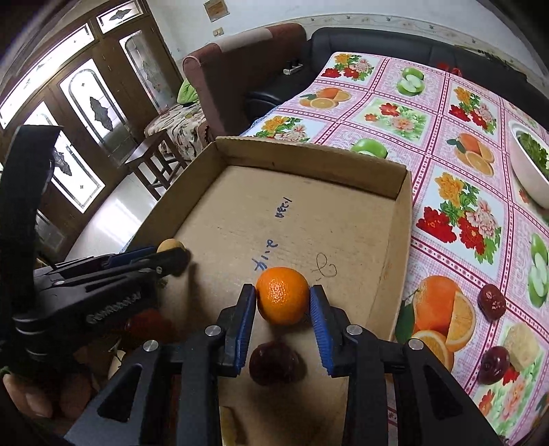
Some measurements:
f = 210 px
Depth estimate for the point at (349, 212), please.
Approximately 17.1 cm.
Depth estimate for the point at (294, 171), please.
Approximately 20.4 cm.
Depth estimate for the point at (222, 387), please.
Approximately 11.6 cm.
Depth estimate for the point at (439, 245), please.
Approximately 13.9 cm.
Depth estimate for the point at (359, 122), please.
Approximately 23.9 cm.
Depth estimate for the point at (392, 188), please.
Approximately 16.1 cm.
